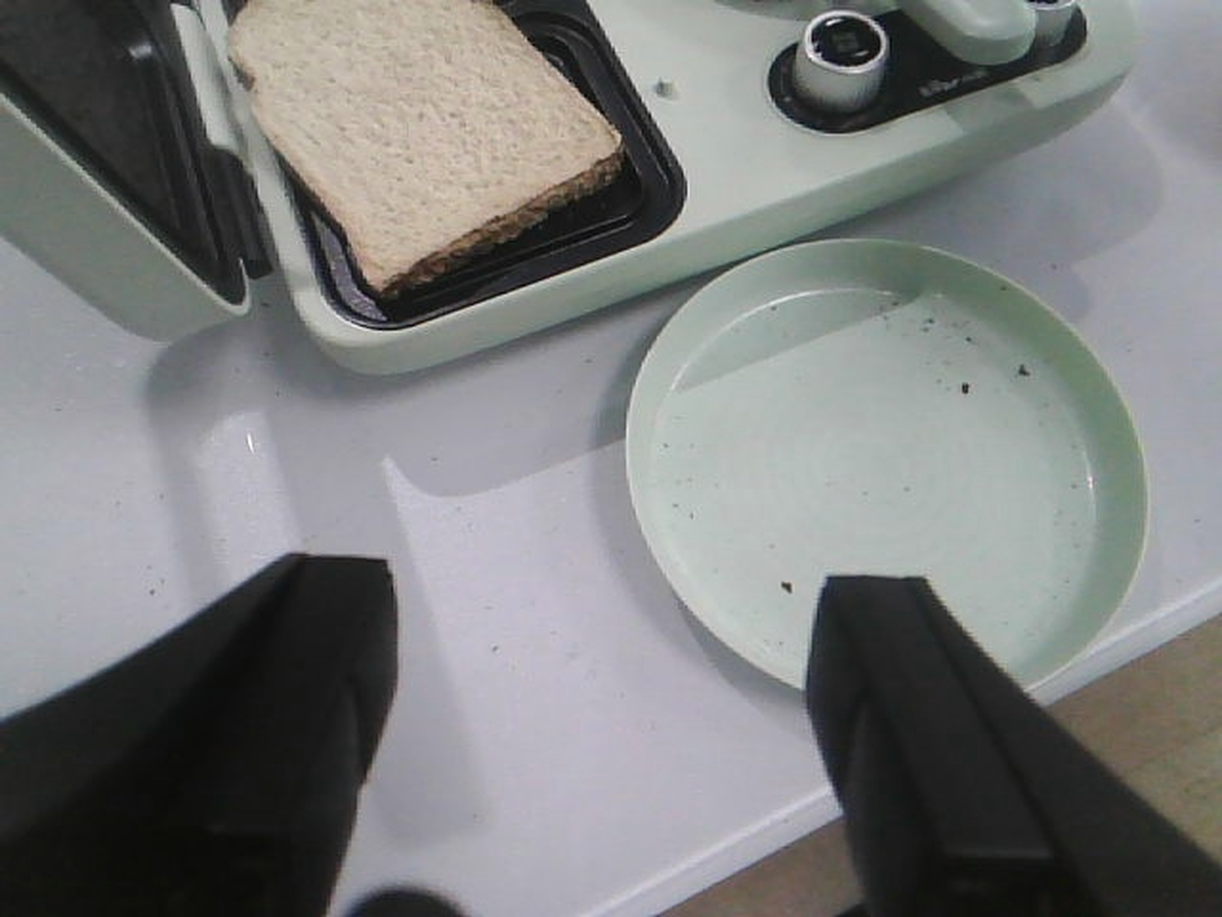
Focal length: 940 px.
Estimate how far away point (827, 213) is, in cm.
37.3
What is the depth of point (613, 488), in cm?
36.3
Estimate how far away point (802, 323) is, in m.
0.39
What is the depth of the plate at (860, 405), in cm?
34.4
